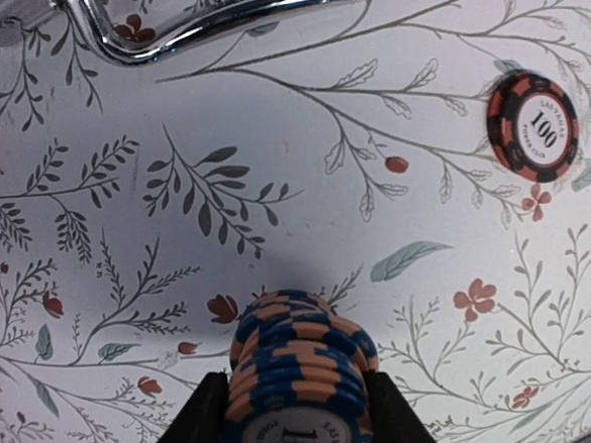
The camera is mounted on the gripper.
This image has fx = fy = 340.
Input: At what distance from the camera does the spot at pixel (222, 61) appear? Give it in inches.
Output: About 4.1in.
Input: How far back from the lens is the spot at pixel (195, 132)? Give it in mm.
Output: About 109mm.
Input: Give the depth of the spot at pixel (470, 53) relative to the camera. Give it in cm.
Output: About 10.1cm.
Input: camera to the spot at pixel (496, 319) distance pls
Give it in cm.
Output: About 12.4cm.
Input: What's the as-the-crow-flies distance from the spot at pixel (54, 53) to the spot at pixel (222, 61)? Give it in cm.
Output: About 7.2cm.
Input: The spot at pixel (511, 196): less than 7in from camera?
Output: Yes.
